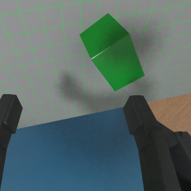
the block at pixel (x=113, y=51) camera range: 13.1 centimetres
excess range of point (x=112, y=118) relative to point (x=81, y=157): 12.5 centimetres
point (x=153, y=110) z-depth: 221.8 centimetres
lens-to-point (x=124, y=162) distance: 57.6 centimetres
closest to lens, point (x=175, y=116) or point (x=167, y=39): point (x=167, y=39)
